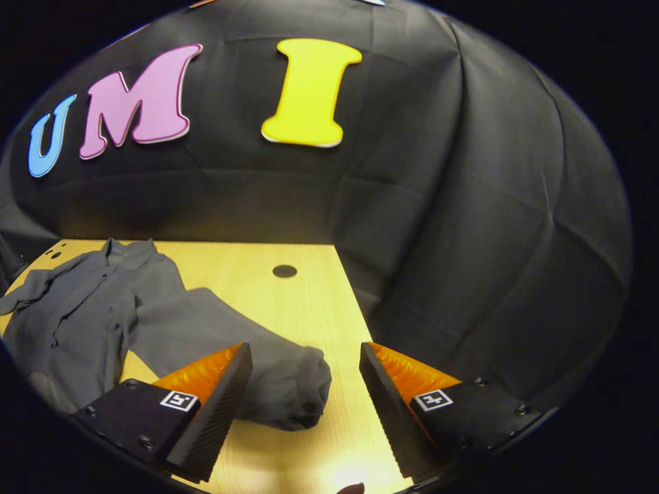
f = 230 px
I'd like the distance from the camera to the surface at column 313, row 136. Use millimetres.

~397 mm.

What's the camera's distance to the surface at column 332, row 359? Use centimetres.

~26.4 cm.

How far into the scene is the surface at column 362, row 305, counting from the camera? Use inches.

~25.2 in.

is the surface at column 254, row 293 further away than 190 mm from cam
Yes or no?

Yes.

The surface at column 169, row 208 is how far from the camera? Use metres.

~0.435 m.

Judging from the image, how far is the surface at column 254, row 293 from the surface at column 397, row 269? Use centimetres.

~38.0 cm.

